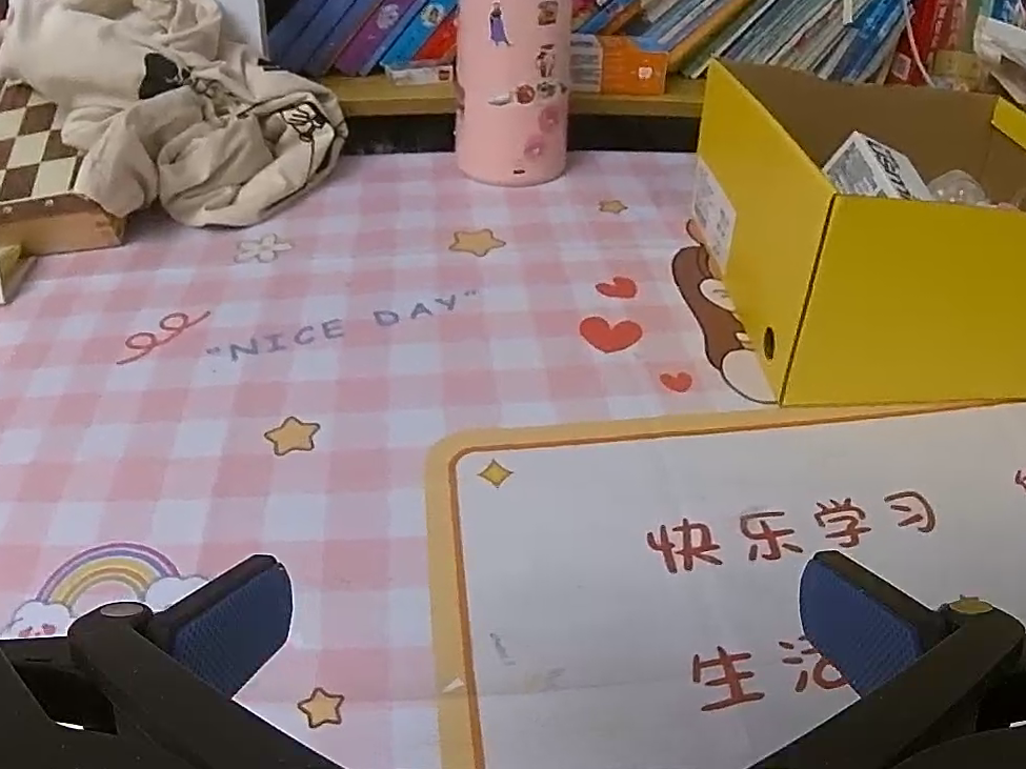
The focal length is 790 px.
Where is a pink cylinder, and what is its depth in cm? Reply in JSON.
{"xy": [514, 2], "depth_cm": 48.9}
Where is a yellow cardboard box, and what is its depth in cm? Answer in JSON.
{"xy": [859, 297], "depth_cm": 34.4}
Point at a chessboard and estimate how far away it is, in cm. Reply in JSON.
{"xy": [17, 174], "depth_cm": 45.4}
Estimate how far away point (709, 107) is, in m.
0.485
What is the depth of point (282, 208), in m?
0.533
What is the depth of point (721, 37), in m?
0.674
